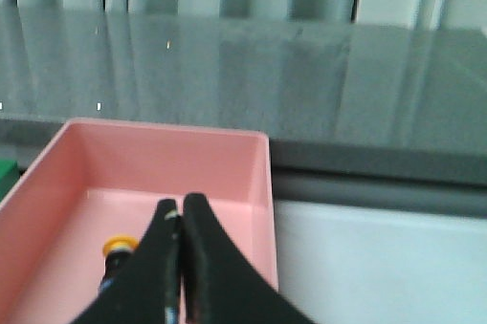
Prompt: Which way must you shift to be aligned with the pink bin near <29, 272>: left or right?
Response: left

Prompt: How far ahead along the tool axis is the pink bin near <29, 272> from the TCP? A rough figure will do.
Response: approximately 28 cm

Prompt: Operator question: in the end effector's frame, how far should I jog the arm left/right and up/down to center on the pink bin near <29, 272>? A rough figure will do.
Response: left by 15 cm, down by 24 cm

